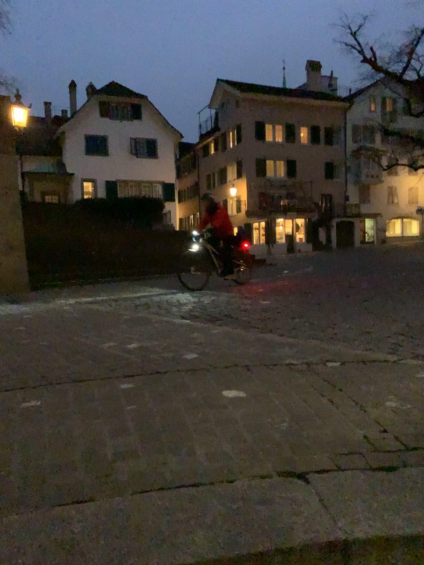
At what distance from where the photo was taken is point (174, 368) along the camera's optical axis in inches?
109

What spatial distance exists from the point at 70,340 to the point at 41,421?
1985mm

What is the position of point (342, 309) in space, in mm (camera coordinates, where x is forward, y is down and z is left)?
(4691, 327, -1312)

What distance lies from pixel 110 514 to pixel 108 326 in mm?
3292

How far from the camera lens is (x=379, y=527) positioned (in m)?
1.09

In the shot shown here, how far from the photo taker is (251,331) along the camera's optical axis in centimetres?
394

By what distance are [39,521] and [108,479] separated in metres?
0.24

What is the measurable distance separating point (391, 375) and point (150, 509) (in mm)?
1633

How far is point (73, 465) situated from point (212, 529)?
54cm

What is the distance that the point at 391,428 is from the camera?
1.66 meters

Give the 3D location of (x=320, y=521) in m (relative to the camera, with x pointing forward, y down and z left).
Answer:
(1.11, 0.58, -0.26)

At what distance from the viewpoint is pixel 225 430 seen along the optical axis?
5.55ft

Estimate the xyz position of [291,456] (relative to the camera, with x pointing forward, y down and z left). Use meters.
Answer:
(1.46, 0.56, -0.25)

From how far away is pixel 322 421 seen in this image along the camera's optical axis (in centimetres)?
175

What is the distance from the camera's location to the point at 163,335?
3.88 metres

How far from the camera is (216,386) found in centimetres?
234

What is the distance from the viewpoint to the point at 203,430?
1695 mm

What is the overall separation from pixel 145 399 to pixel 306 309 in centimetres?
297
